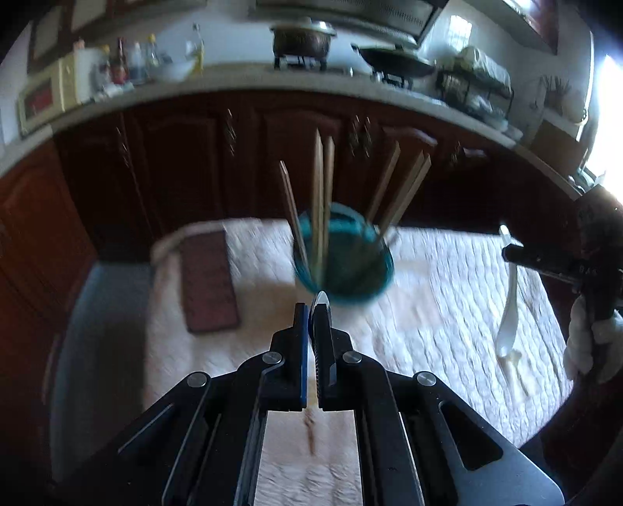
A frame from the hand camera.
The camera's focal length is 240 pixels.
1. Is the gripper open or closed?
The gripper looks closed or nearly closed.
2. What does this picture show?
A black gripper reaches over a table with a quilted white cloth in a kitchen, toward a teal container holding several sticks.
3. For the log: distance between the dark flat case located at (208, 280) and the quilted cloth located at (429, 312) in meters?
0.356
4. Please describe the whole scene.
The view is of a kitchen with dark wooden cabinets and a curved-looking counter that has pans, bottles and a microwave on it. In front is a table covered with a quilted white cloth, holding a teal container of sticks, a flat dark brown item and a white spoon-like utensil. A black gripper comes in from the bottom, and another black device with a white-gloved hand is at the right.
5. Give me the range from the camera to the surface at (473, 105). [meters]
0.902
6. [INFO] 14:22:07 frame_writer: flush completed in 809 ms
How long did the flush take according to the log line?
809 ms
